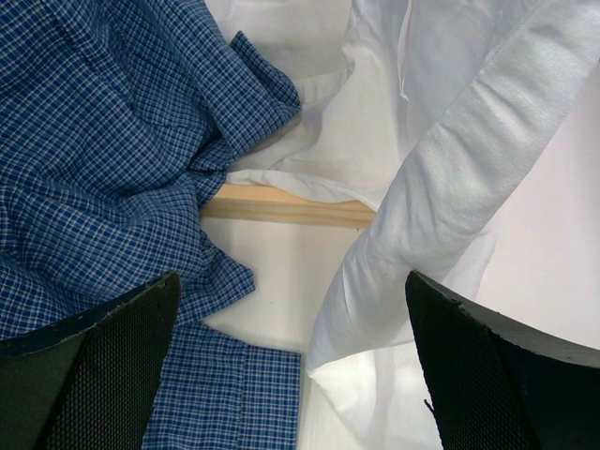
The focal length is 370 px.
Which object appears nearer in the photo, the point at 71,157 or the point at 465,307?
the point at 465,307

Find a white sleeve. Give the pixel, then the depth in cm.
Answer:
(450, 207), 12.9 cm

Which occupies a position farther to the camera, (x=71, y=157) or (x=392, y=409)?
(x=392, y=409)

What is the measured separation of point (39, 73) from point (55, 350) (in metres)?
0.277

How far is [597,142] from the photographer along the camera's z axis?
1.415ft

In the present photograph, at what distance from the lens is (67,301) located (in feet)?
0.895

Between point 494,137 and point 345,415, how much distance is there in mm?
277

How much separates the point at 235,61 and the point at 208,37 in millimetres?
31

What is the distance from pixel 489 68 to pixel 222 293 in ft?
0.989

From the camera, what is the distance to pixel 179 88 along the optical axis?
14.40 inches

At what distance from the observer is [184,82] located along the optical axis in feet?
1.195

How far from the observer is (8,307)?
0.237 meters

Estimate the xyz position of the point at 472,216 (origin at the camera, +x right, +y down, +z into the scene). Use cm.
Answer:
(6.0, -0.4, 12.8)

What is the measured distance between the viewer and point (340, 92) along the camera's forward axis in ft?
1.153

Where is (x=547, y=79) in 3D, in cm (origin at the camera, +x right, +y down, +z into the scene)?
(7.1, -4.3, 10.4)

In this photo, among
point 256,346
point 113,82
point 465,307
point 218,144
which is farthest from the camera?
point 218,144

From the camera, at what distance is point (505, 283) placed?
1.215ft

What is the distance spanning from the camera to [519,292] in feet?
1.202
